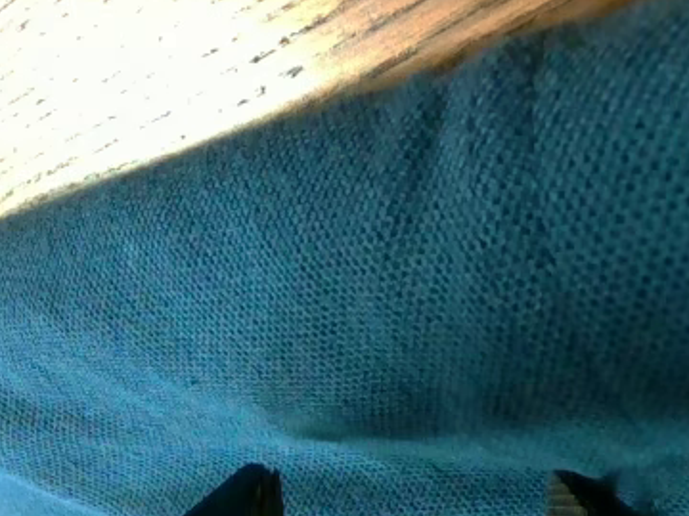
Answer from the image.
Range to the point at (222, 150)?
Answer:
9.8 centimetres
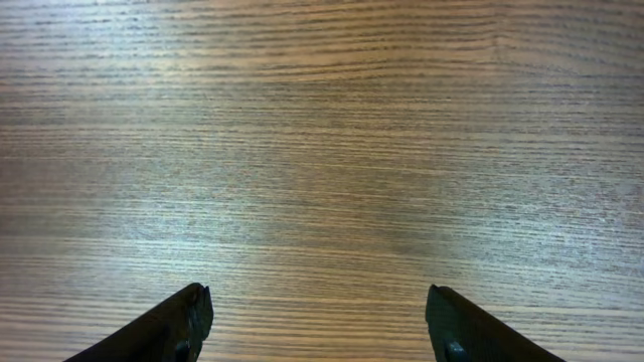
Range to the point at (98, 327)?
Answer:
20.9 centimetres
